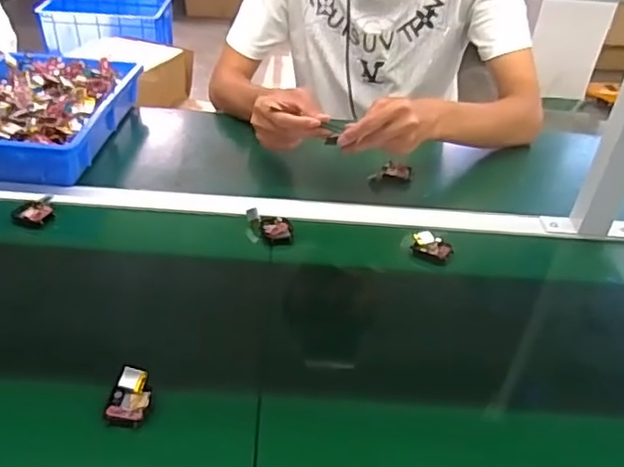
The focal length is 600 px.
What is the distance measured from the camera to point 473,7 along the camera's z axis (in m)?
0.967

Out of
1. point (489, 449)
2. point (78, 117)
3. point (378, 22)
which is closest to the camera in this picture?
point (489, 449)

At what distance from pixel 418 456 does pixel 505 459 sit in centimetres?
11.9

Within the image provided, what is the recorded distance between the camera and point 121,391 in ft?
1.672

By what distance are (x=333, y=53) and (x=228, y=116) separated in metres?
0.205

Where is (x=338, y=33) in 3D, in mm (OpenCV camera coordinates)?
(43, -325, 1020)

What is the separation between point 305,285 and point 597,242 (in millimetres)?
520

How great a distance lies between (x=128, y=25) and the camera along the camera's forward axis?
2.608m

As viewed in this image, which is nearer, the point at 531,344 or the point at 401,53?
the point at 531,344

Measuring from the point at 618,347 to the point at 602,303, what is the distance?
0.065 metres

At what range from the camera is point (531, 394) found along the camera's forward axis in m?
0.853

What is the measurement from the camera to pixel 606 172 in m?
0.734

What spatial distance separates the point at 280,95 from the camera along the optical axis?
0.828 meters

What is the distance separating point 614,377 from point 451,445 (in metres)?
0.221

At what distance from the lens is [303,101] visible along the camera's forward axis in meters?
0.828

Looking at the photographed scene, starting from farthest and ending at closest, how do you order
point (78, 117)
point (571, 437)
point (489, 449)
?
point (78, 117) > point (489, 449) > point (571, 437)

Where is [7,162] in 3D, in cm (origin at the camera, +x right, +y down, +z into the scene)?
(-39.4, -9.1, 77.4)

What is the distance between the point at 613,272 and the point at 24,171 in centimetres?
74.6

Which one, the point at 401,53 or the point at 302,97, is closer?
the point at 302,97

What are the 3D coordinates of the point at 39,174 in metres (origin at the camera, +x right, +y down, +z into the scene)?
(-0.355, -0.076, 0.782)

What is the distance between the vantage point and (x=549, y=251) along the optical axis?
0.845m

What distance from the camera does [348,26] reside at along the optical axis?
0.990 m
